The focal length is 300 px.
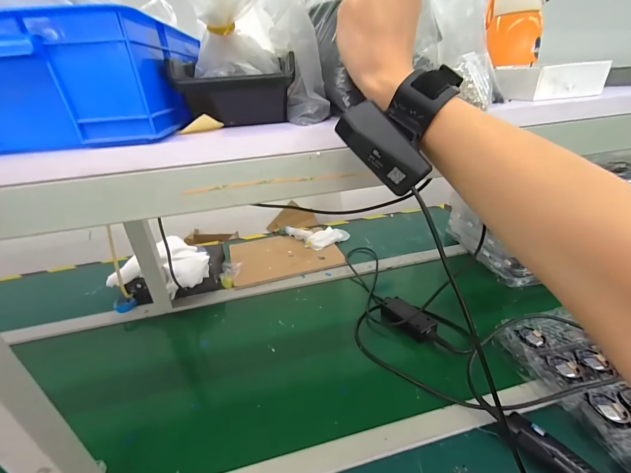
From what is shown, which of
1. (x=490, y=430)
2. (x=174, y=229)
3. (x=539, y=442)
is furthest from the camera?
(x=174, y=229)

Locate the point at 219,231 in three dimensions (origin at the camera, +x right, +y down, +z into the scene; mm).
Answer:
(-627, -36, 1993)

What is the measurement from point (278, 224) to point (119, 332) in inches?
53.35

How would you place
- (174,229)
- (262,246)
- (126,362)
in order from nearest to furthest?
(126,362)
(262,246)
(174,229)

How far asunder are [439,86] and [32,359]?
88.3cm

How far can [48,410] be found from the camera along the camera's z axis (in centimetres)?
30.8

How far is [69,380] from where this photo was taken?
701mm

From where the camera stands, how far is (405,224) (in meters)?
1.12

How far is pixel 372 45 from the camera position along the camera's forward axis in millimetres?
230

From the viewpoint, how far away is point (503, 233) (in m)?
0.21

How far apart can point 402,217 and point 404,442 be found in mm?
815

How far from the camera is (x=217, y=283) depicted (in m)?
0.81

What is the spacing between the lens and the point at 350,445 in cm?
45.6

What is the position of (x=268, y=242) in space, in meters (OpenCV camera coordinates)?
(-0.158, 0.021, 1.015)

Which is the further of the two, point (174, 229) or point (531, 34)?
point (174, 229)

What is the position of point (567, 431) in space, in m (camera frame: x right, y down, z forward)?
(0.381, 0.295, 0.460)

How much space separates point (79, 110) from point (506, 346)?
716mm

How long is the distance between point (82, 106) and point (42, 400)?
29.0 cm

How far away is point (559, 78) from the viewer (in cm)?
31.8

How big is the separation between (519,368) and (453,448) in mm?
227

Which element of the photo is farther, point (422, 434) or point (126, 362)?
point (126, 362)

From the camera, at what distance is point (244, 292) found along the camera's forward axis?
82.1 centimetres
